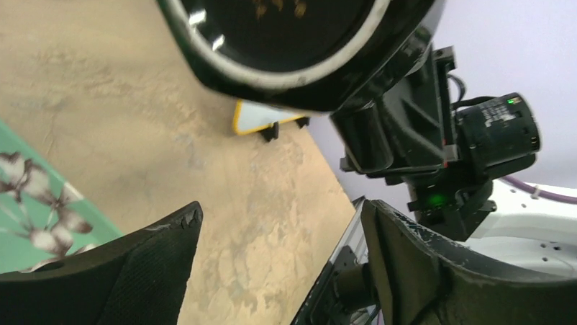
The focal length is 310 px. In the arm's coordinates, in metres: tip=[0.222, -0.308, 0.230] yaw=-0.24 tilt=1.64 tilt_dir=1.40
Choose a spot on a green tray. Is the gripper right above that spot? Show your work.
Green tray: pixel (51, 224)
Where the gripper would land: (92, 323)
Offset right in the image: about -0.065 m
Offset up in the image: about 0.056 m
Image right, in the arm's axes = (cos(yaw), sin(yaw)) = (cos(-0.24), sin(-0.24)) = (0.971, -0.238)
Image up, in the arm's axes = (-sin(yaw), cos(yaw)) = (0.238, 0.971)
Move = offset right * image right + offset up * image up = -0.065 * (0.971, -0.238) + 0.056 * (0.238, 0.971) = (-0.050, 0.070) m
New position = tip + move = (0.222, -0.308) + (-0.050, 0.070) = (0.172, -0.238) m
Distance to move = sqrt((-0.050)^2 + 0.070^2) = 0.086 m
Lined up (within 0.02 m)? 0.086 >= 0.02, so no
